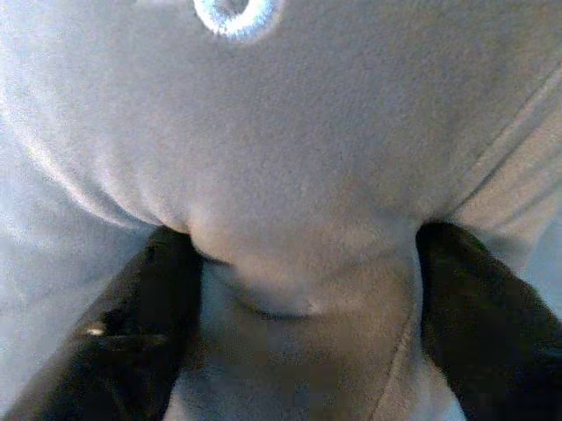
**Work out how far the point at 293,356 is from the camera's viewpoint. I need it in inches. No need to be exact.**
Approx. 3 in.

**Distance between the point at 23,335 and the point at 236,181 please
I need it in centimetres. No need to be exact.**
Approx. 9 cm.

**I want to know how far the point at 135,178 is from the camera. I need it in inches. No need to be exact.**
Approx. 3 in.

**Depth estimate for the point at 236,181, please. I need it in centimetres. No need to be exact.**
Approx. 7 cm.

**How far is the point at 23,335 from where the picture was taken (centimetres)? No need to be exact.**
Approx. 10 cm.

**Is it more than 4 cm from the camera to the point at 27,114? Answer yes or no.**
Yes.

